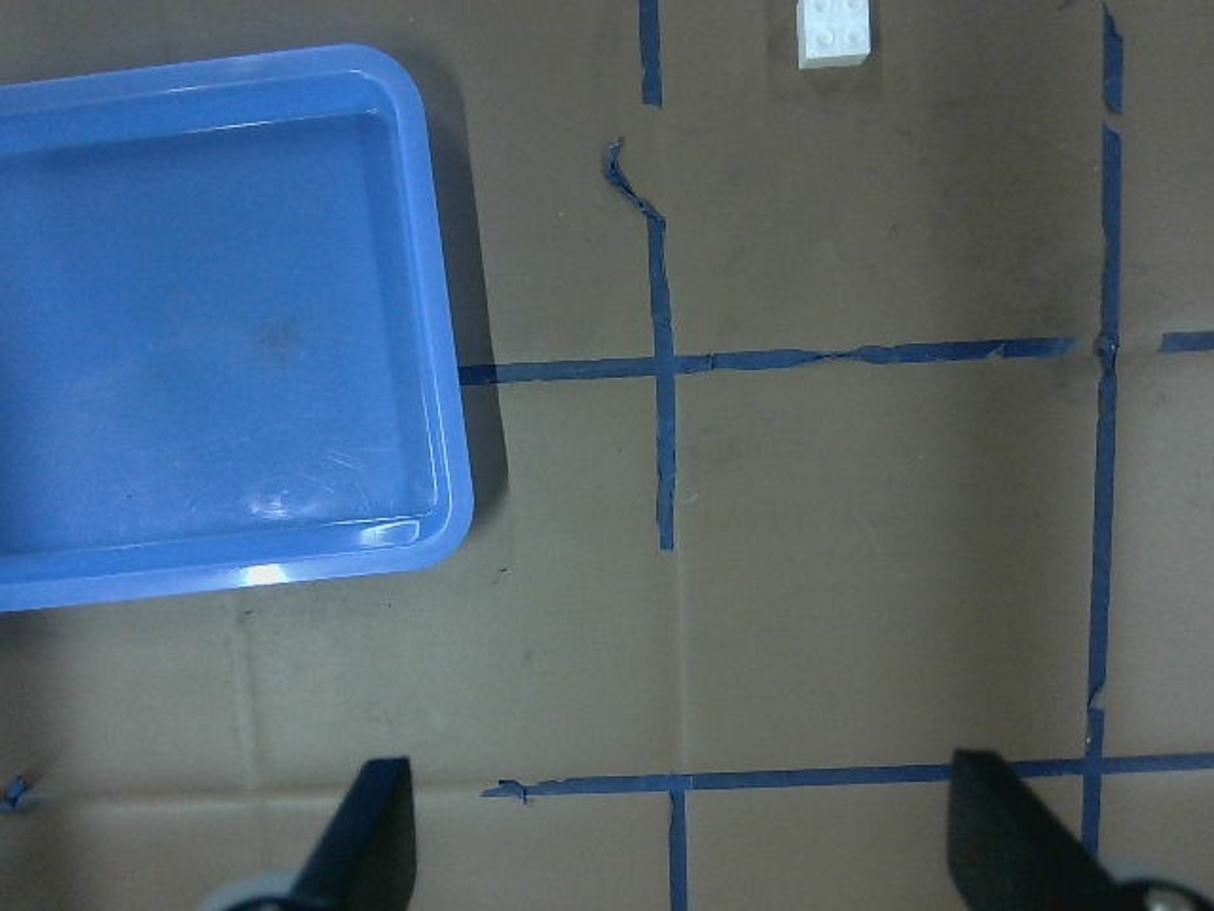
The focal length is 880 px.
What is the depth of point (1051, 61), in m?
0.451
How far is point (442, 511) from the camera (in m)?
0.468
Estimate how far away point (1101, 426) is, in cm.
47.6
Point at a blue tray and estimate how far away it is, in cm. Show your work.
Pixel: (230, 380)
Edge pixels: (187, 65), (239, 584)
Size in the image = √((239 - 187)² + (584 - 65)²) = 522 px
Actual size ≈ 26.2 cm
Distance from the camera = focal length × actual size / size in the image = 880 × 26.2 / 522 = 44.2 cm
